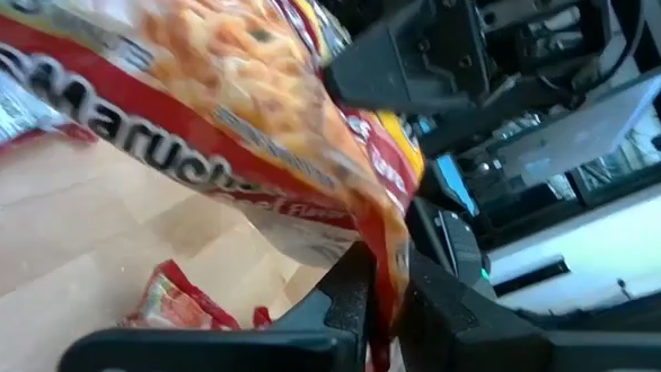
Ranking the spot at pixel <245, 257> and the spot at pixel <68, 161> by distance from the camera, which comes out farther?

the spot at pixel <245, 257>

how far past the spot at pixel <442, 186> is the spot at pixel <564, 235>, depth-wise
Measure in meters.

approximately 1.875 m

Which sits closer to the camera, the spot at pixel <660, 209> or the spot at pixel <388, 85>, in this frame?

the spot at pixel <388, 85>

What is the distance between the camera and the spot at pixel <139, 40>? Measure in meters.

approximately 0.071 m

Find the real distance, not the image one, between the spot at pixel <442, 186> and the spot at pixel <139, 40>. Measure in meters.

approximately 0.942 m

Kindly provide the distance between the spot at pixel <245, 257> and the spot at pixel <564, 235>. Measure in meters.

approximately 3.143 m

